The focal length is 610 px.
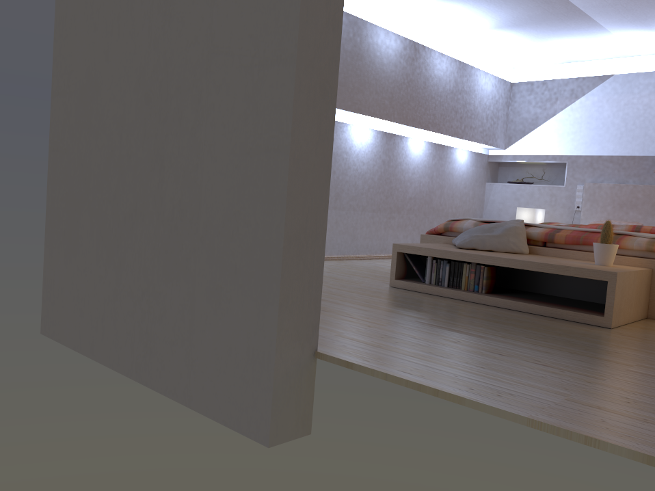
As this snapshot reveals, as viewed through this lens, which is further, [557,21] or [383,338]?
[557,21]

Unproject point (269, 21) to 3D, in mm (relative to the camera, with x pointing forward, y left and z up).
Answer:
(2160, 206, 798)

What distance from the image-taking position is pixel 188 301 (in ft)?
8.22

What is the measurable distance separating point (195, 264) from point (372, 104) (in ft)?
11.8

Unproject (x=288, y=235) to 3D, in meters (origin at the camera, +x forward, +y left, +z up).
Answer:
(2.13, 0.14, 0.03)

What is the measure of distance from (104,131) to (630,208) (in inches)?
220

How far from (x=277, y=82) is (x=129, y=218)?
3.67ft

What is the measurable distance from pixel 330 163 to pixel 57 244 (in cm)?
190

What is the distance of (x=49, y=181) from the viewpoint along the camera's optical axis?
3.44 m

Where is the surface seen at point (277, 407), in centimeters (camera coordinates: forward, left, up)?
(218, 18, -58)

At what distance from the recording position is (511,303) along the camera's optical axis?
3617 mm

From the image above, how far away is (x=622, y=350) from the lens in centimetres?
271

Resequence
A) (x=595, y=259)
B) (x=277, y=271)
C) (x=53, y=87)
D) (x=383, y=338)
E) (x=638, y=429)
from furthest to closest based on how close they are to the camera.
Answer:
(x=595, y=259) → (x=53, y=87) → (x=383, y=338) → (x=277, y=271) → (x=638, y=429)

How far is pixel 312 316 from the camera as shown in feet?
7.41

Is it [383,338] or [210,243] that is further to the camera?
[383,338]

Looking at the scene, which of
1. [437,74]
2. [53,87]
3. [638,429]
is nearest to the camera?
[638,429]

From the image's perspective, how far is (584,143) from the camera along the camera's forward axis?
6.92 m

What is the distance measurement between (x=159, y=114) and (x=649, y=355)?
7.83 feet

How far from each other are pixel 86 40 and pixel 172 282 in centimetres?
145

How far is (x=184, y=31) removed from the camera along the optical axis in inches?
99.3

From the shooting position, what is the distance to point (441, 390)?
6.28 ft

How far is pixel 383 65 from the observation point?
5.69m

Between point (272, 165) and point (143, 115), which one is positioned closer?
point (272, 165)
